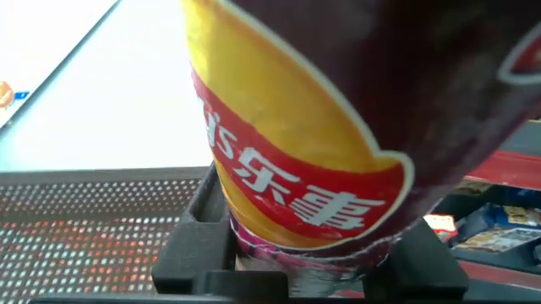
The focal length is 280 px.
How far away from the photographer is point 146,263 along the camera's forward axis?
0.358 meters

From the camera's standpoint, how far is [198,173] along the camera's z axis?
0.346 meters
